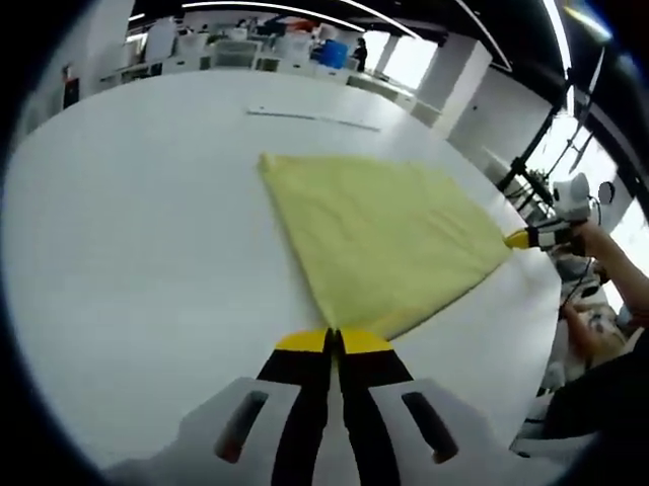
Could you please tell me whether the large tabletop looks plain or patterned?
The tabletop looks plain, with a smooth white surface.
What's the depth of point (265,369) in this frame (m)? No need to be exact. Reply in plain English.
About 0.07 meters.
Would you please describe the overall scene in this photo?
A wide-angle view shows a gripper with yellow tips at the edge of a yellow-green cloth on a white table. On the right, a person's arm is beside a similar yellow-tipped device at another corner of the cloth. The background is a bright indoor room with cluttered work surfaces, windows and long ceiling lights.
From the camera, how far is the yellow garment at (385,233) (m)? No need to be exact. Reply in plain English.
Around 0.20 meters.
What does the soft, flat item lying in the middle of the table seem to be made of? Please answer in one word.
Fabric
